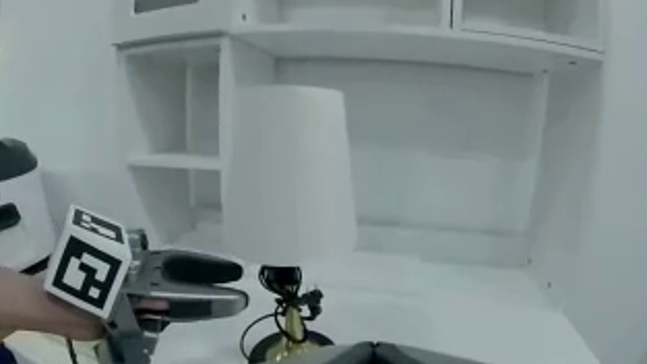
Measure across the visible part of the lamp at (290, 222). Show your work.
Real size ~ 13.6 cm
Edges: (227, 227), (354, 218)
Size in the image = sqrt((354 - 227)**2 + (227 - 218)**2) = 127 px
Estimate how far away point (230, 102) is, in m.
0.565
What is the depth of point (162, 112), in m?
0.700
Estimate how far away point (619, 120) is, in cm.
44.1
